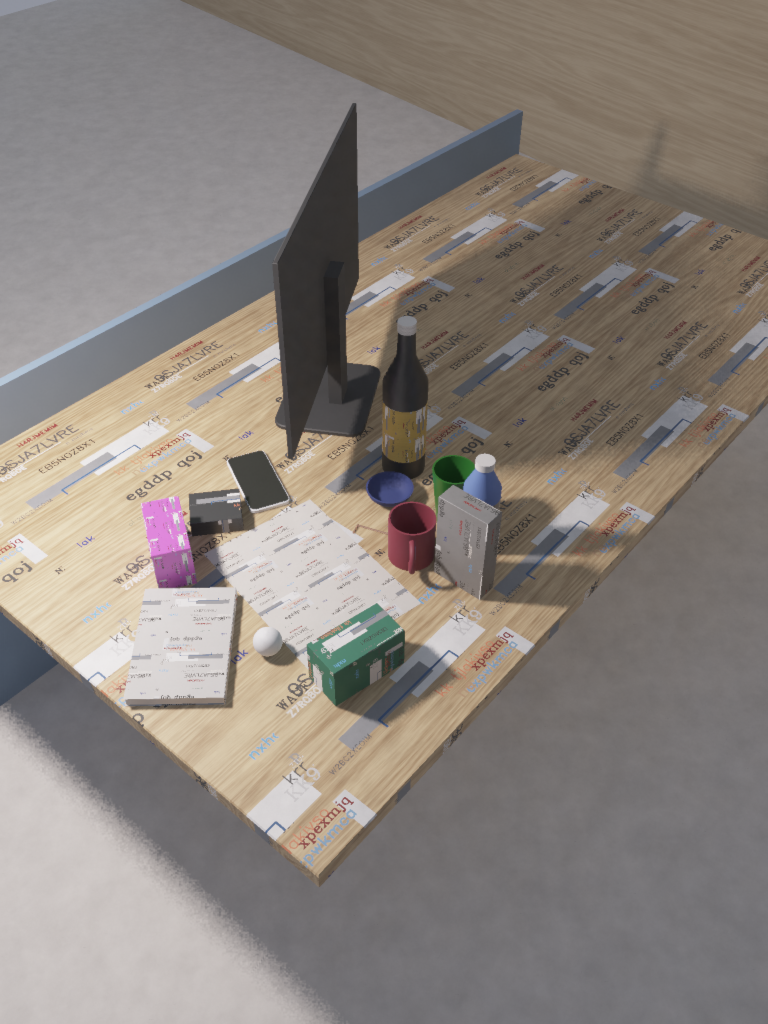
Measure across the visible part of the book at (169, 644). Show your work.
Actual size ≈ 14.1 cm
Edges: (135, 641), (230, 651)
Size in pixels = sqrt((230 - 135)^2 + (651 - 641)^2) = 96 px
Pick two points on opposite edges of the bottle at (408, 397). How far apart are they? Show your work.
Actual size ≈ 7.2 cm
Edges: (383, 396), (427, 398)
Size in pixels = sqrt((427 - 383)^2 + (398 - 396)^2) = 44 px
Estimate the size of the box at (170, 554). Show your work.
Actual size ≈ 14.4 cm
Edges: (160, 499), (177, 587)
Size in pixels = sqrt((177 - 160)^2 + (587 - 499)^2) = 90 px
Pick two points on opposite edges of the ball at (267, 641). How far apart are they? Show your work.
Actual size ≈ 4.2 cm
Edges: (253, 641), (282, 641)
Size in pixels = 282 - 253 = 29 px
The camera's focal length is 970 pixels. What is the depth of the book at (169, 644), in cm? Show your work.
Depth = focal length * actual size / size in pixels = 970 * 14.1 / 96 = 142.5 cm
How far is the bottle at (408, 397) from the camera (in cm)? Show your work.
Depth = focal length * actual size / size in pixels = 970 * 7.2 / 44 = 158.7 cm
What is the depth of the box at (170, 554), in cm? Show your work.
Depth = focal length * actual size / size in pixels = 970 * 14.4 / 90 = 155.2 cm
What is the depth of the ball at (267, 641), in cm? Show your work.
Depth = focal length * actual size / size in pixels = 970 * 4.2 / 29 = 140.5 cm
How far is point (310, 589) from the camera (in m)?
1.523
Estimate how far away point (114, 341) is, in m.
1.867
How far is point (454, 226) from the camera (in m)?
2.373
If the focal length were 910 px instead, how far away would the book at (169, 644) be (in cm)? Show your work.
Depth = focal length * actual size / size in pixels = 910 * 14.1 / 96 = 133.7 cm
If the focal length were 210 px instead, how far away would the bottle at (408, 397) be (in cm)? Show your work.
Depth = focal length * actual size / size in pixels = 210 * 7.2 / 44 = 34.4 cm
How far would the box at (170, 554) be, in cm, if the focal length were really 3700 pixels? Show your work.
Depth = focal length * actual size / size in pixels = 3700 * 14.4 / 90 = 592.0 cm
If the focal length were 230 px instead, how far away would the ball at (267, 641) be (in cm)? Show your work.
Depth = focal length * actual size / size in pixels = 230 * 4.2 / 29 = 33.3 cm
